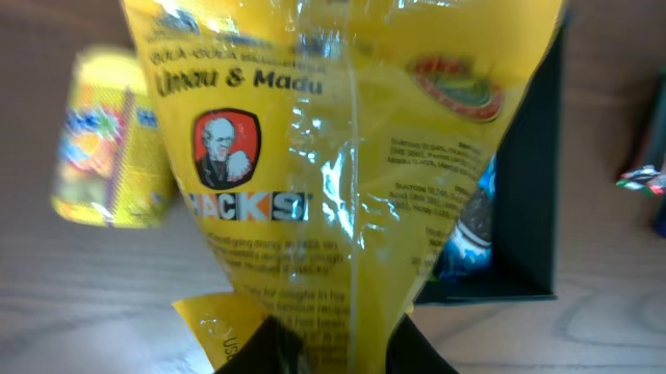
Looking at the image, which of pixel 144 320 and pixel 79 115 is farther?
pixel 144 320

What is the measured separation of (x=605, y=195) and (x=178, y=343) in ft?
1.305

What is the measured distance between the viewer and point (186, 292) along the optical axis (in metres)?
0.234

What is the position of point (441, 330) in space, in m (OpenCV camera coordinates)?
(0.090, 0.122, 0.284)

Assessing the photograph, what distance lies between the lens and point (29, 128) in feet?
0.692

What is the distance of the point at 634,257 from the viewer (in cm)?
33.7

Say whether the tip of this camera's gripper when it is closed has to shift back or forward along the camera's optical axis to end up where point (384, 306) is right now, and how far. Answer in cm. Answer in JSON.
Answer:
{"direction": "back", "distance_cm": 2.4}

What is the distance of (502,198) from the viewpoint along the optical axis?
0.262 metres

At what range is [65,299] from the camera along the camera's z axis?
21.6 centimetres

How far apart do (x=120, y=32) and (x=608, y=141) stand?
42.8cm

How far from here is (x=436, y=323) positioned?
0.929ft

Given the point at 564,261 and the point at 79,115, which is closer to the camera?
the point at 79,115

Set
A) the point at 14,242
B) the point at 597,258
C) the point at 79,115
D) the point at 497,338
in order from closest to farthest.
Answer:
the point at 79,115, the point at 14,242, the point at 497,338, the point at 597,258

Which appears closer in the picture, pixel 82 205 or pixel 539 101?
pixel 82 205

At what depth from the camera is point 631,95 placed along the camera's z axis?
0.335 m

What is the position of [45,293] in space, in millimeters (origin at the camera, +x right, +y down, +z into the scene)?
(-185, 68, 214)

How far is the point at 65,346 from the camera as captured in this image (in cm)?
21.6

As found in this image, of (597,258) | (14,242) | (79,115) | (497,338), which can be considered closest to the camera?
(79,115)

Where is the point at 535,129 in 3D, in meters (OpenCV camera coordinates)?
(0.139, -0.040, 0.233)

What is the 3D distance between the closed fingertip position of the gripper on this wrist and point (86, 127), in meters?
0.160

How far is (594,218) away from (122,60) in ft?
1.328

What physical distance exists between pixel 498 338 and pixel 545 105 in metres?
0.203

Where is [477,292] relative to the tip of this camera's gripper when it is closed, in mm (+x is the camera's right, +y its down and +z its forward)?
(91, 34, 119)

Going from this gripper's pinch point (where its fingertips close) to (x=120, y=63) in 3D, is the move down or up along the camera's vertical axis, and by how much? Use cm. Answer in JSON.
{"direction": "up", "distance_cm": 9.8}

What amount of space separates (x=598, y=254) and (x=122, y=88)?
1.359 ft

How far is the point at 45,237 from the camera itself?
213 mm
